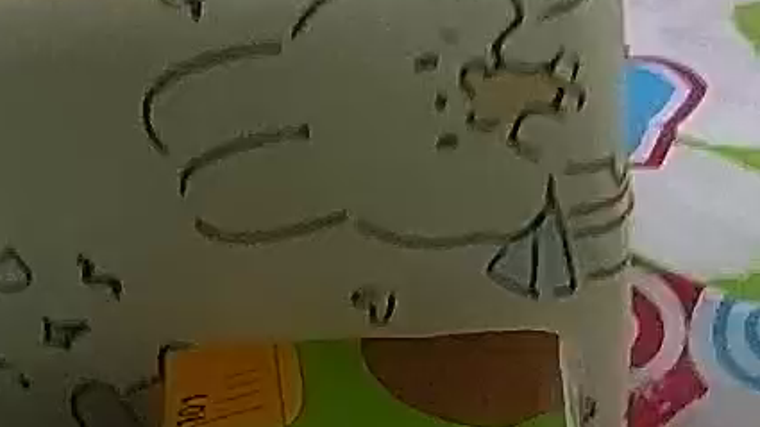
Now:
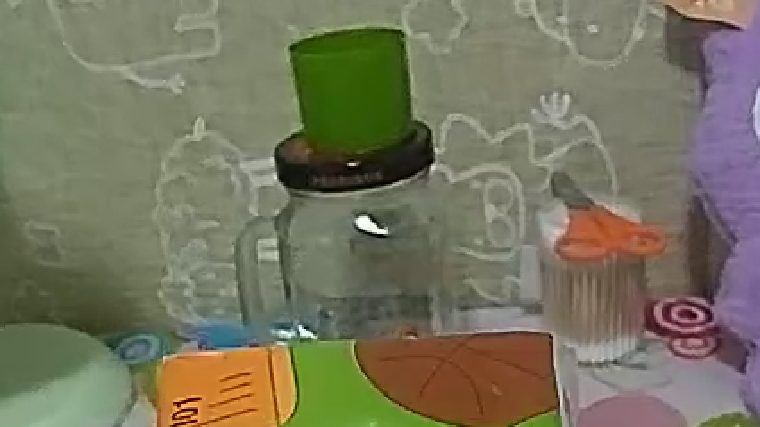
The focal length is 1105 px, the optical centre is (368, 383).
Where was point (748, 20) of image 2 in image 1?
out of view
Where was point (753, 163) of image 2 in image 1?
out of view
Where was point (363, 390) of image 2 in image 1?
moved
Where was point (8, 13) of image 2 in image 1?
out of view
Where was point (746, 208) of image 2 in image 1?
out of view
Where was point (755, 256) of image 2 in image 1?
out of view
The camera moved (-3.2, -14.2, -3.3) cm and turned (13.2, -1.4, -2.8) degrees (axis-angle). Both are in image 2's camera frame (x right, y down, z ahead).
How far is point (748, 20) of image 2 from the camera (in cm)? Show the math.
Match in image 1: out of view, so can't triangulate
Estimated depth ≈ 52.0 cm
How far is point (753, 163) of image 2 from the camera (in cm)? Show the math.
Match in image 1: out of view, so can't triangulate
Estimated depth ≈ 49.2 cm
